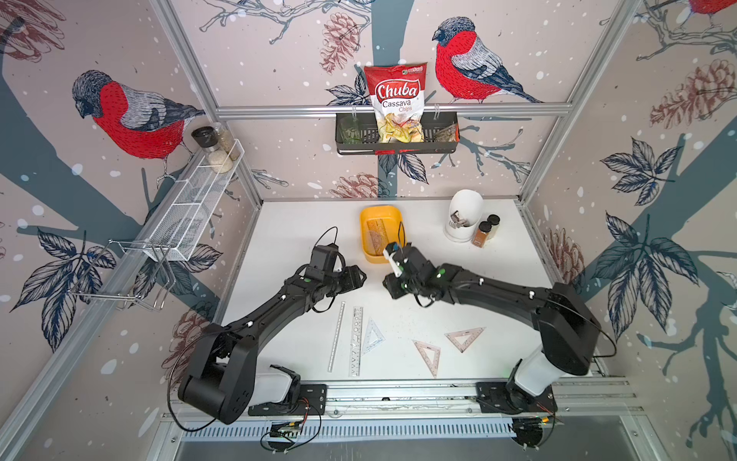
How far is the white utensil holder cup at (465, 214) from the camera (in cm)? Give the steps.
Real size ≈ 19.9 cm
Endpoints: (461, 241), (469, 188)
Apparent size = √((469 − 461)² + (241 − 188)²) = 54 px
Focal length ≈ 280 px
Depth = focal length × real size / apparent size = 280 × 19.9 / 54 = 103.2 cm
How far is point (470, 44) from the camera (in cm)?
82.8
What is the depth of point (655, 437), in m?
0.698
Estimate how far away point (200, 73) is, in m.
0.841
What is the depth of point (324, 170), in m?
1.177
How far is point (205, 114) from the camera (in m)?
0.921
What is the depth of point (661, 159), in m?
0.665
